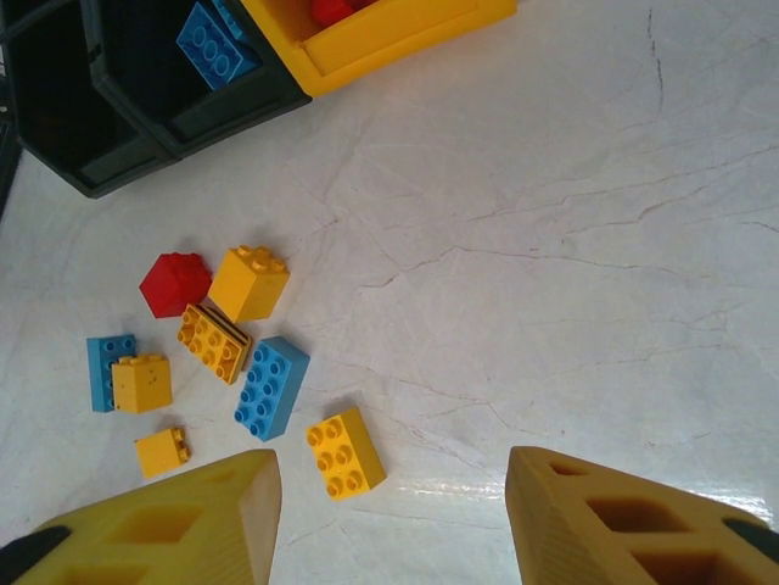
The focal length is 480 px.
If I widen the canvas only on the side where the small blue brick near (274, 378) lies relative to the gripper, do I extend the left or right edge?

Left.

Counting pixel rows from the top of the image, which of the small blue brick near (274, 378) or the yellow brick near (250, 279) has the lower row index?

The yellow brick.

In a sideways sweep starting at the far right edge of the camera view, does the gripper line up with the small blue brick near (274, 378) after or before its current spot?

After.

